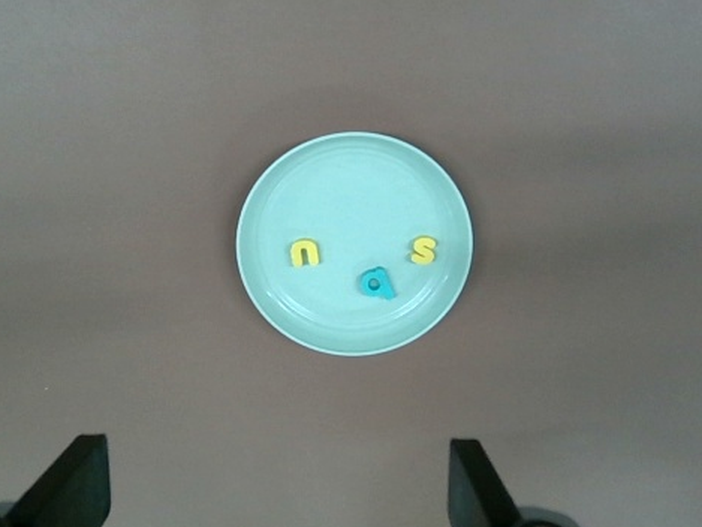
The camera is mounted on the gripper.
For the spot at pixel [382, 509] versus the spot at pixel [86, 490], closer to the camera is the spot at pixel [86, 490].
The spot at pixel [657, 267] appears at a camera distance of 53 centimetres.
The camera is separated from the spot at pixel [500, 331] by 55 centimetres.
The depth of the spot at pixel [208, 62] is 46 centimetres.
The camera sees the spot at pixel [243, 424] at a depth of 57 centimetres.
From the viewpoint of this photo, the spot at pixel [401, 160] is 48 centimetres away.
